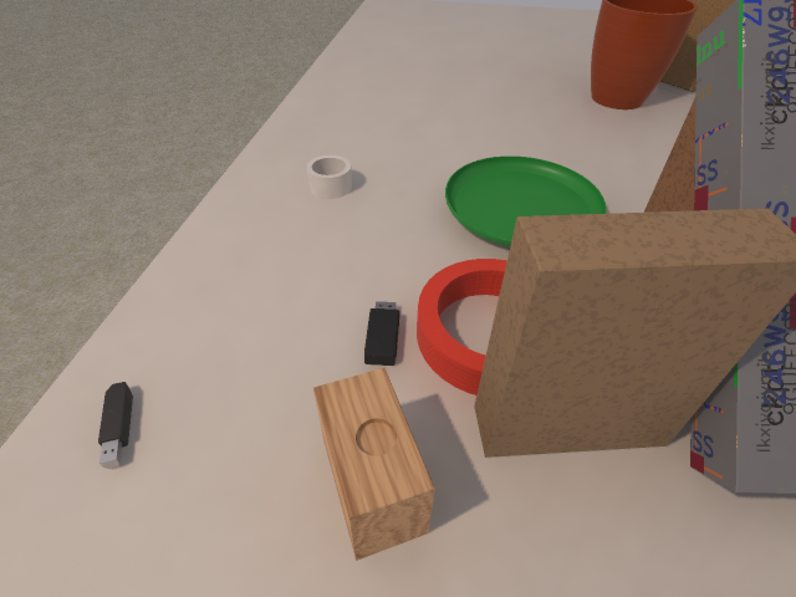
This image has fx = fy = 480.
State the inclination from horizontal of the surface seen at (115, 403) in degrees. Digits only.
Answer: 0
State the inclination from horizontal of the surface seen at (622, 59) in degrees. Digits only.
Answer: 82
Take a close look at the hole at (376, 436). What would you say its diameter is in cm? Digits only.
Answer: 1.8
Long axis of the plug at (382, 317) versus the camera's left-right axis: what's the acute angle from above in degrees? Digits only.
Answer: 86
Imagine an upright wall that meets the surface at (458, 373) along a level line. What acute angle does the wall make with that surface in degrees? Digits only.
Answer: 0
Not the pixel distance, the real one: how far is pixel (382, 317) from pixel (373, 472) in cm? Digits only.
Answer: 13.2
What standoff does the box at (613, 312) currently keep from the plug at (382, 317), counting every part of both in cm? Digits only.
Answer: 5.5
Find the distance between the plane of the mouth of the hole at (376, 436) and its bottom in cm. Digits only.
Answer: 0.3
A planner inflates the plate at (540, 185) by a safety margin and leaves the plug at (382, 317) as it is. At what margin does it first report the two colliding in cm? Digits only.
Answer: 9.7
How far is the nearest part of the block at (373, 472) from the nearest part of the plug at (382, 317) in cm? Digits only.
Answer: 3.9
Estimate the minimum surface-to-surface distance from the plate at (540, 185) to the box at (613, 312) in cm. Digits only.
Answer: 12.8
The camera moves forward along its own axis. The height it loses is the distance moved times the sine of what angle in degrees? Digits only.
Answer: 45
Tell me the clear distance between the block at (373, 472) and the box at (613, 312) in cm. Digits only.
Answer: 4.3
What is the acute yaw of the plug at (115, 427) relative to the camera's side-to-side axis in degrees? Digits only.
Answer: 73
